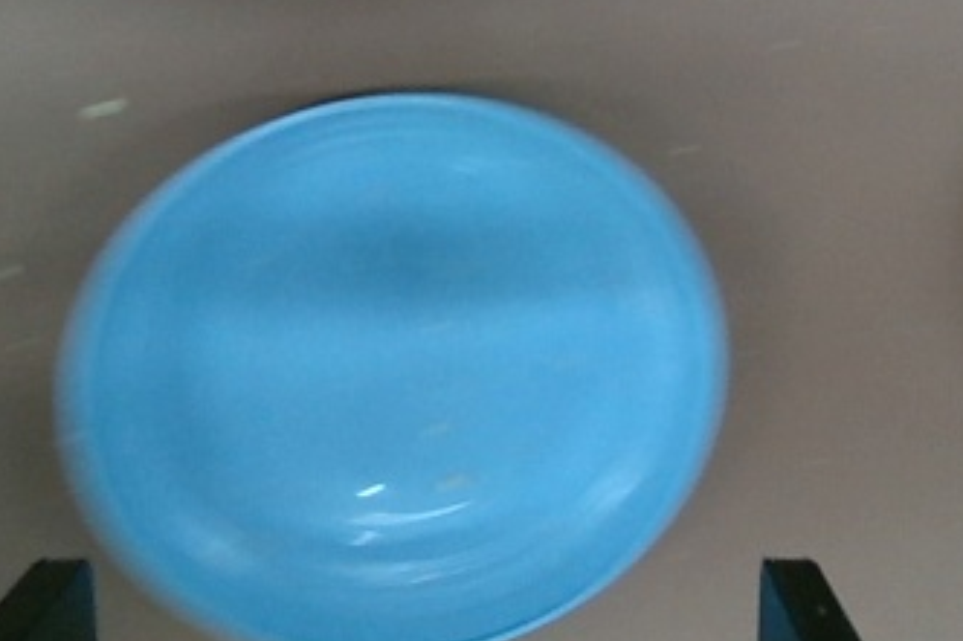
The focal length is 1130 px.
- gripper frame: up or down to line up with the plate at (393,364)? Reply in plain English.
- To aim directly at the plate at (393,364), the end effector must shift, in its own frame, down.
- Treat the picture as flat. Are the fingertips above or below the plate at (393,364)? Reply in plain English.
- The fingertips appear below the plate at (393,364) in the picture.
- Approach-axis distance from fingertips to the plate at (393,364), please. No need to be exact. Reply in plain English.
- For the fingertips to be even with the plate at (393,364), the arm must advance 0.20 metres.
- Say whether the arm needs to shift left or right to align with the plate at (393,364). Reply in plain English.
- Compared with the jaws, the plate at (393,364) is off to the left.
